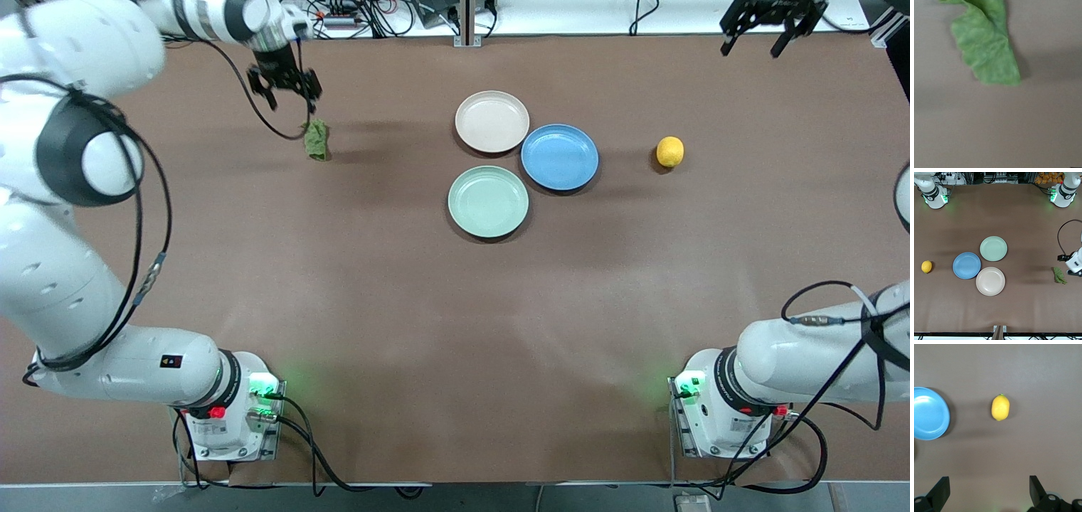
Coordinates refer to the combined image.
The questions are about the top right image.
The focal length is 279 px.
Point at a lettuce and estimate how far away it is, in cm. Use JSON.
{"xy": [982, 29], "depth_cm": 29.5}
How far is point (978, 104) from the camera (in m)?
0.33
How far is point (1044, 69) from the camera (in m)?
0.32
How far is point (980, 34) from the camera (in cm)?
29.8
